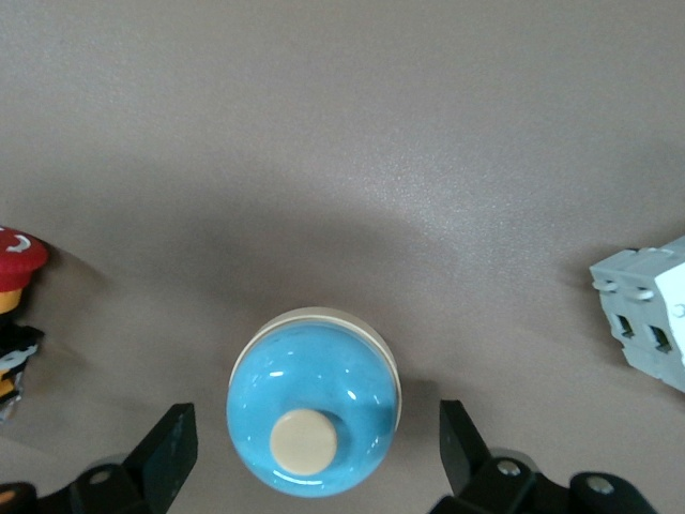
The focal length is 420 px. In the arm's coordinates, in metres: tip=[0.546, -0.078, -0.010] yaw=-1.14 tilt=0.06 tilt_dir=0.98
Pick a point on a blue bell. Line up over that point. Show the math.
Blue bell: pixel (313, 419)
Going straight down, the gripper lands at: (317, 409)
Gap right in the image ≈ 0.003 m
Gap up in the image ≈ 0.015 m (measured in the arm's xy plane; from this camera angle, the point appears below the landing spot)
Image right, in the arm's axes = (cos(yaw), sin(yaw)) = (cos(-1.14), sin(-1.14)) = (0.418, -0.909)
Image up, in the arm's axes = (-sin(yaw), cos(yaw)) = (0.909, 0.418)
Move = gap right * image right + gap up * image up = 0.003 * (0.418, -0.909) + 0.015 * (0.909, 0.418) = (0.015, 0.004) m
Goal = tip + move = (0.546, -0.078) + (0.015, 0.004) = (0.561, -0.074) m
Distance to move = sqrt(0.015^2 + 0.004^2) = 0.016 m
Lined up before moving (within 0.02 m)? 0.016 < 0.02, so yes
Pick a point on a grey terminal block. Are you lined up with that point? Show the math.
Grey terminal block: pixel (648, 311)
Going straight down, the gripper lands at: (317, 409)
Gap right in the image ≈ 0.106 m
Gap up in the image ≈ 0.045 m
Image right, in the arm's axes = (cos(yaw), sin(yaw)) = (cos(-1.14), sin(-1.14)) = (0.418, -0.909)
Image up, in the arm's axes = (-sin(yaw), cos(yaw)) = (0.909, 0.418)
Move = gap right * image right + gap up * image up = 0.106 * (0.418, -0.909) + 0.045 * (0.909, 0.418) = (0.085, -0.078) m
Goal = tip + move = (0.546, -0.078) + (0.085, -0.078) = (0.631, -0.156) m
Distance to move = sqrt(0.085^2 + (-0.078)^2) = 0.115 m
Lined up (within 0.02 m)? 0.115 >= 0.02, so no
